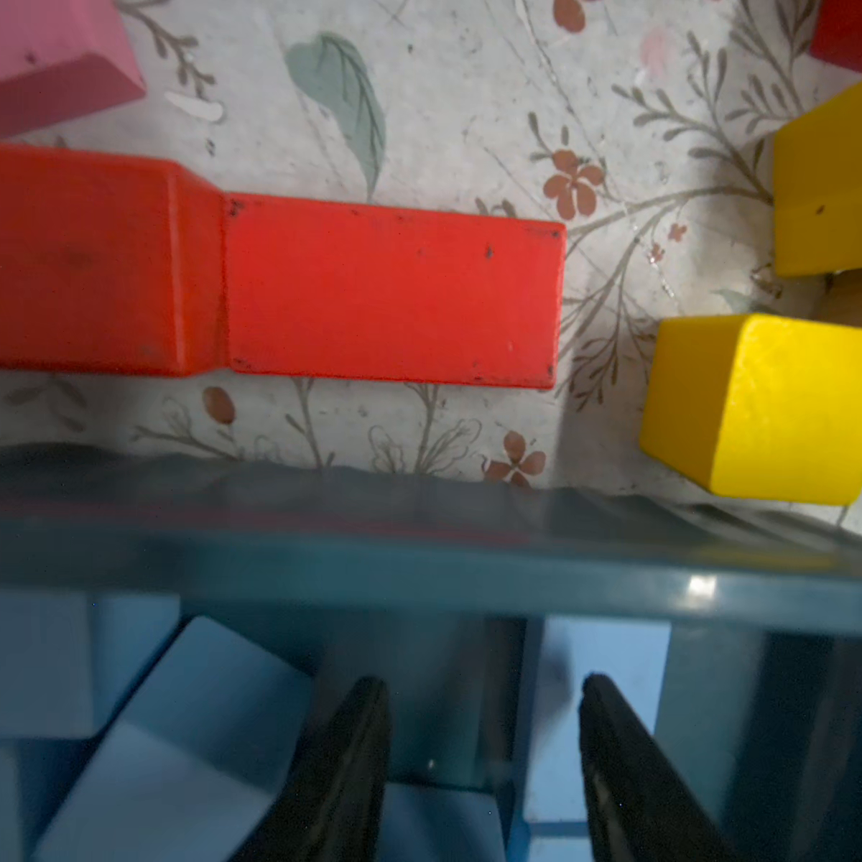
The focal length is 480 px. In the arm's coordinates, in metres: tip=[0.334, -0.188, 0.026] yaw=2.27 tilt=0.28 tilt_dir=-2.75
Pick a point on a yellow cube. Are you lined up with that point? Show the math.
Yellow cube: pixel (766, 390)
Going straight down, the gripper lands at: (490, 650)
Offset right in the image: about 0.043 m
Offset up in the image: about 0.059 m
Image right, in the arm's axes = (cos(yaw), sin(yaw)) = (cos(2.27), sin(2.27)) = (-0.644, 0.765)
Image up, in the arm's axes = (-sin(yaw), cos(yaw)) = (-0.765, -0.644)
Move = offset right * image right + offset up * image up = 0.043 * (-0.644, 0.765) + 0.059 * (-0.765, -0.644) = (-0.073, -0.005) m
Goal = tip + move = (0.334, -0.188) + (-0.073, -0.005) = (0.261, -0.193) m
Distance to move = sqrt((-0.073)^2 + (-0.005)^2) = 0.073 m
Lined up (within 0.02 m)? 0.073 >= 0.02, so no
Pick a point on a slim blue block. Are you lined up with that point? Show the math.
Slim blue block: pixel (177, 788)
Going straight down, the gripper lands at: (490, 650)
Offset right in the image: about -0.053 m
Offset up in the image: about -0.001 m
Image right, in the arm's axes = (cos(yaw), sin(yaw)) = (cos(2.27), sin(2.27)) = (-0.644, 0.765)
Image up, in the arm's axes = (-sin(yaw), cos(yaw)) = (-0.765, -0.644)
Move = offset right * image right + offset up * image up = -0.053 * (-0.644, 0.765) + (-0.001) * (-0.765, -0.644) = (0.035, -0.040) m
Goal = tip + move = (0.334, -0.188) + (0.035, -0.040) = (0.369, -0.228) m
Distance to move = sqrt(0.035^2 + (-0.040)^2) = 0.053 m
Lined up (within 0.02 m)? 0.053 >= 0.02, so no
